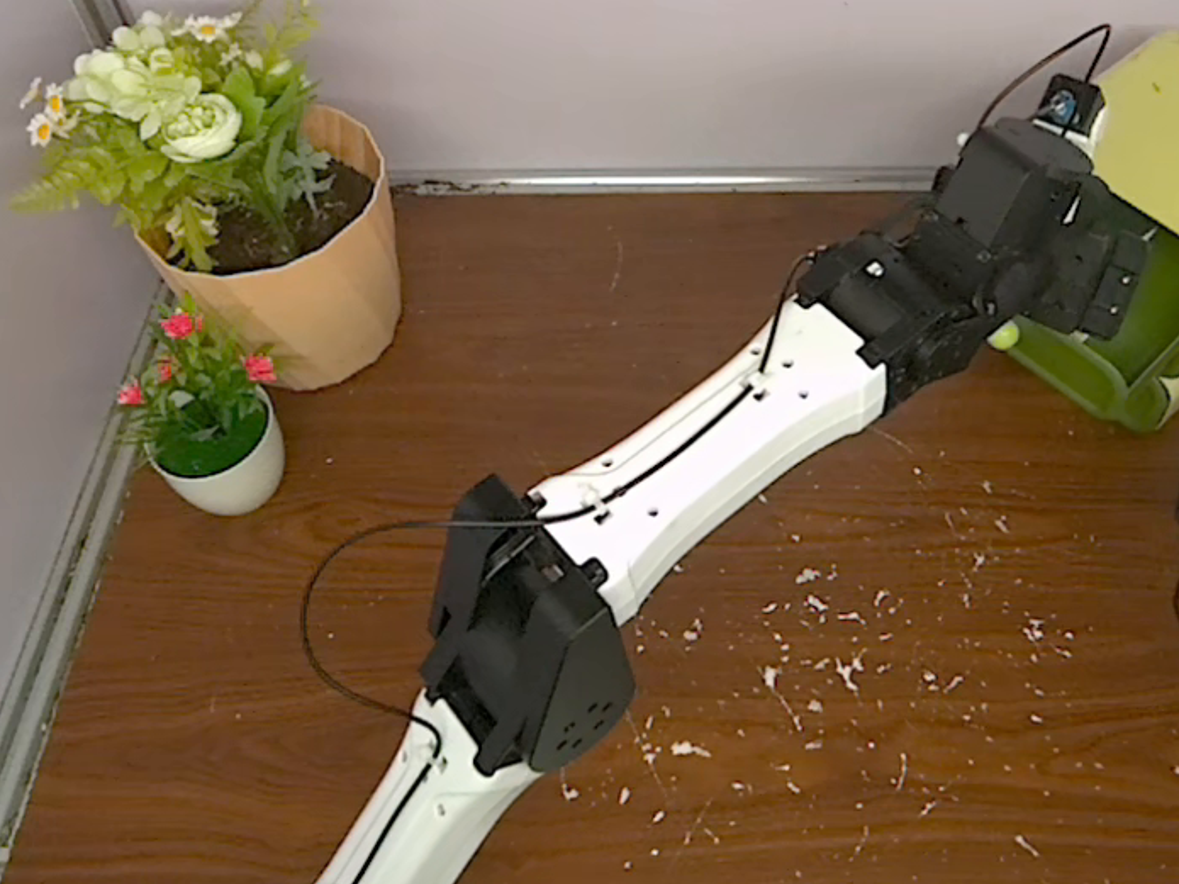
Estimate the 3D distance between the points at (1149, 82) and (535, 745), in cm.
71.9
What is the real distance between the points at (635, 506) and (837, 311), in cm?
14.4
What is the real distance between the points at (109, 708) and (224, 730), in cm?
9.8
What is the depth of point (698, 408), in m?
0.589
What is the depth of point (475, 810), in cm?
60.8
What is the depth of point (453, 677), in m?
0.609
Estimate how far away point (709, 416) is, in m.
0.583
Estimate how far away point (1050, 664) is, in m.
0.919
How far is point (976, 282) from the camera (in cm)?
64.2
